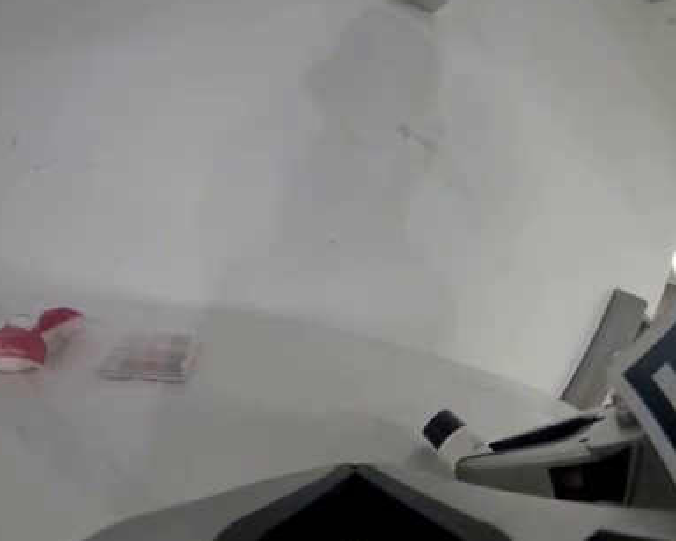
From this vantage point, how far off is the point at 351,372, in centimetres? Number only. 29.8
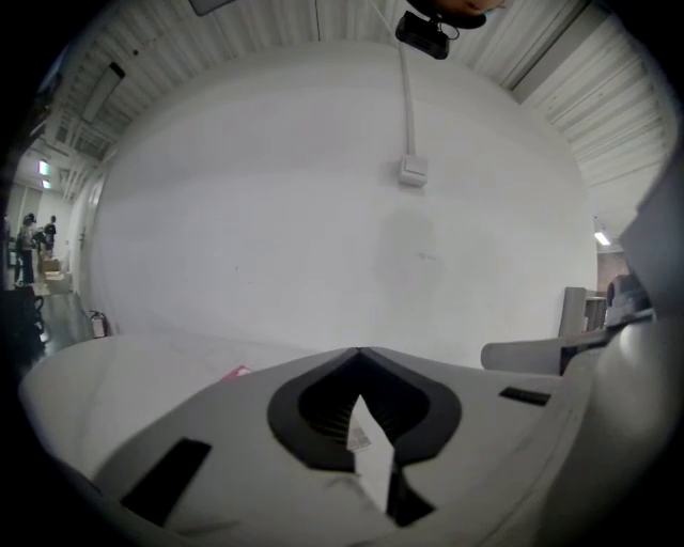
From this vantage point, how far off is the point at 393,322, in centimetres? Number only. 43.8
